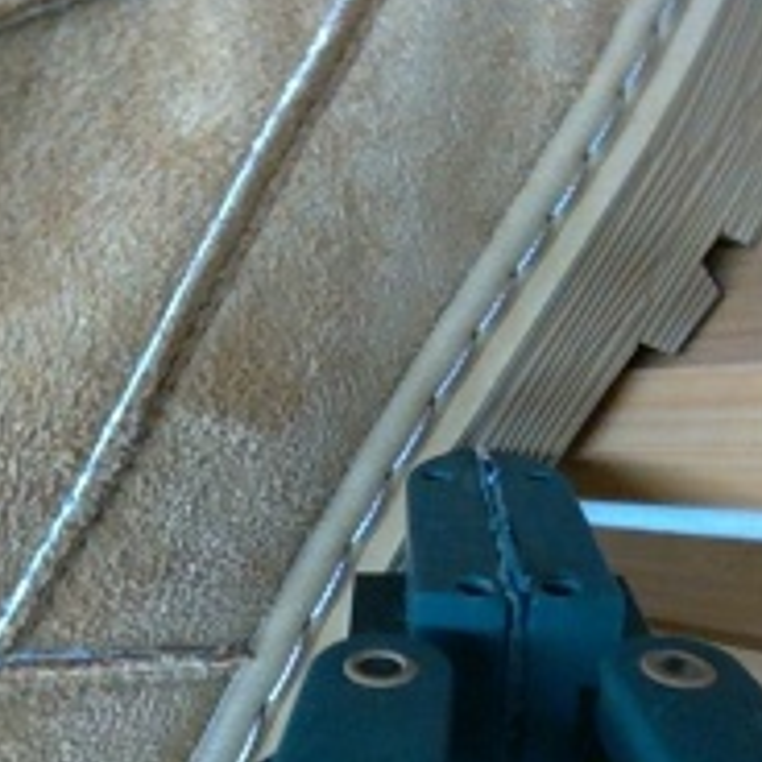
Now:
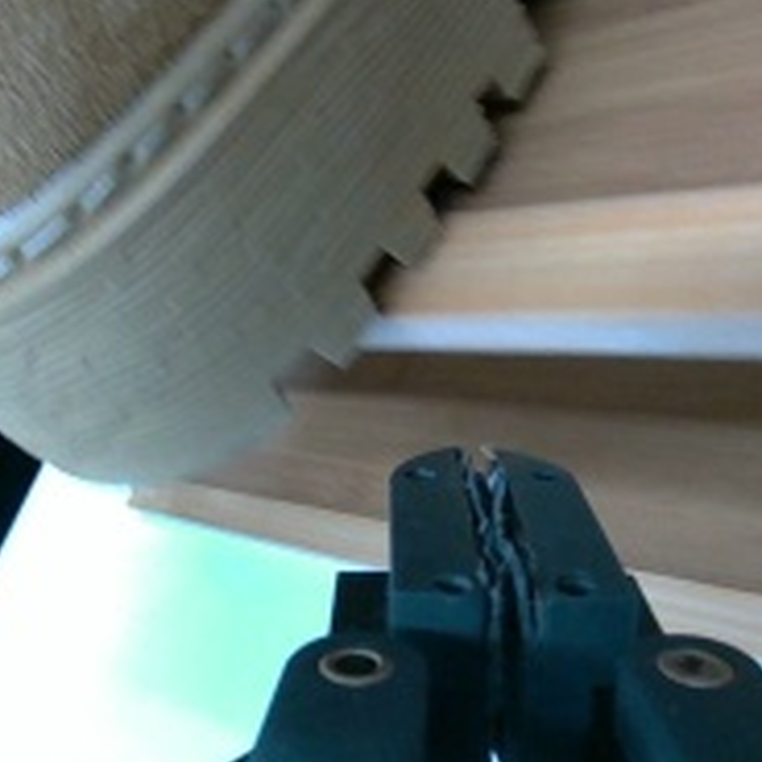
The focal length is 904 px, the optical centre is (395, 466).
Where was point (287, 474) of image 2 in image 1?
hidden
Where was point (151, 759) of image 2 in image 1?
out of view
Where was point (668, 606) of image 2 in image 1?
out of view
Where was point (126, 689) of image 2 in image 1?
out of view
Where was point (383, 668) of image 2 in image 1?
on the gripper
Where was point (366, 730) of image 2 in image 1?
on the gripper
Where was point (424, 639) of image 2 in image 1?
on the gripper
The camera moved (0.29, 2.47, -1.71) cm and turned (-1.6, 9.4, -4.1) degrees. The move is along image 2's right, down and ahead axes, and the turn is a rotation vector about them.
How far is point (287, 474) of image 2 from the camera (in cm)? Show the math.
Same point in image 1: hidden, so can't triangulate
Depth by eye ≈ 41.8 cm
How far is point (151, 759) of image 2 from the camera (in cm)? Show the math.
Same point in image 1: out of view, so can't triangulate
Depth by eye ≈ 39.7 cm
